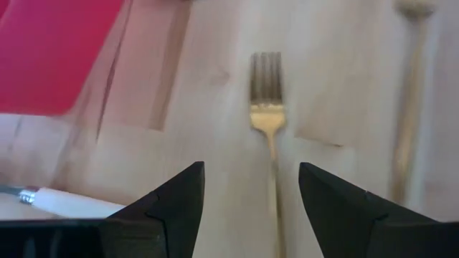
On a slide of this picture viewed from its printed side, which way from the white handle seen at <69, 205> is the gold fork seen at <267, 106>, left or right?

Right.

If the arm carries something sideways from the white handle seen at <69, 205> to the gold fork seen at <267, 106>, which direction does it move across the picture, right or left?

Right.

